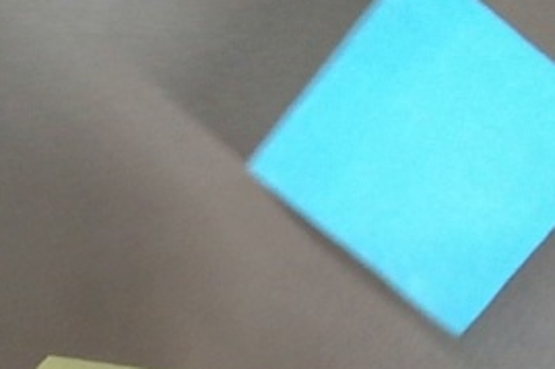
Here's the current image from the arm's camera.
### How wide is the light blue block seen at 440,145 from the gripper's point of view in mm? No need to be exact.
60 millimeters

